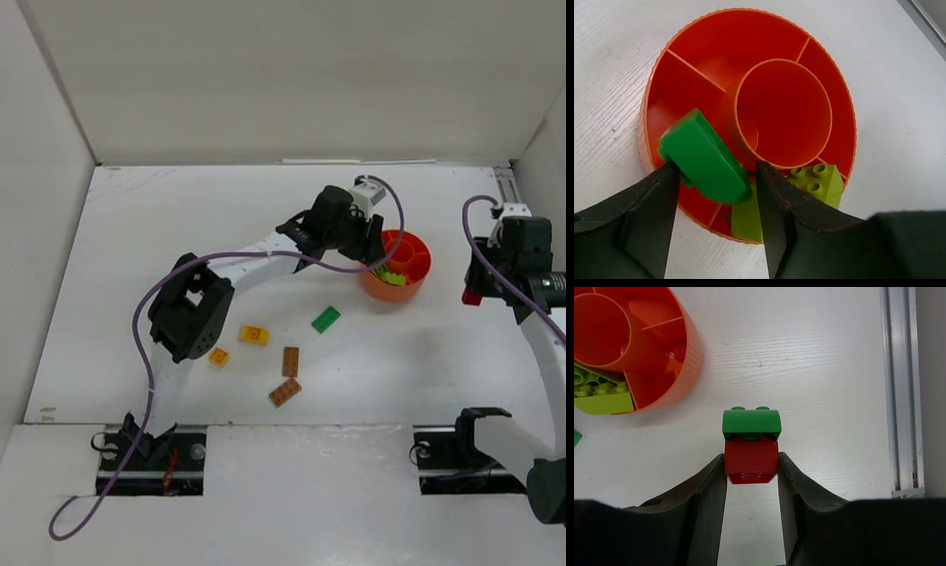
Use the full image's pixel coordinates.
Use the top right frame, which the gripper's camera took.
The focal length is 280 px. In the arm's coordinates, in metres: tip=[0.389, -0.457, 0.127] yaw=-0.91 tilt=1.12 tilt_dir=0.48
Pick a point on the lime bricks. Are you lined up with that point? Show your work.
Lime bricks: pixel (819, 180)
Spot straight below the gripper: (715, 166)
Gap right in the picture ≈ 0.071 m
Gap up in the picture ≈ -0.005 m
Picture right, in the arm's axes = (cos(yaw), sin(yaw)) = (cos(-0.91), sin(-0.91)) = (0.614, -0.790)
Picture up, in the arm's axes = (-sin(yaw), cos(yaw)) = (0.790, 0.614)
Move = gap right × picture right + gap up × picture up = 0.071 × (0.614, -0.790) + (-0.005) × (0.790, 0.614) = (0.040, -0.059) m
New position = tip + move = (0.389, -0.457) + (0.040, -0.059) = (0.429, -0.516) m
Length of the move = √(0.040² + (-0.059)²) = 0.071 m
Lined up (within 0.02 m)? 0.071 ≥ 0.02, so no
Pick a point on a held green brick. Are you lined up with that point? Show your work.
Held green brick: pixel (705, 155)
Spot straight below the gripper: (715, 166)
Gap right in the picture ≈ -0.011 m
Gap up in the picture ≈ 0.004 m
Picture right, in the arm's axes = (cos(yaw), sin(yaw)) = (cos(-0.91), sin(-0.91)) = (0.614, -0.790)
Picture up, in the arm's axes = (-sin(yaw), cos(yaw)) = (0.790, 0.614)
Move = gap right × picture right + gap up × picture up = -0.011 × (0.614, -0.790) + 0.004 × (0.790, 0.614) = (-0.004, 0.011) m
New position = tip + move = (0.389, -0.457) + (-0.004, 0.011) = (0.385, -0.446) m
Length of the move = √((-0.004)² + 0.011²) = 0.012 m
Lined up (within 0.02 m)? 0.012 < 0.02, so yes
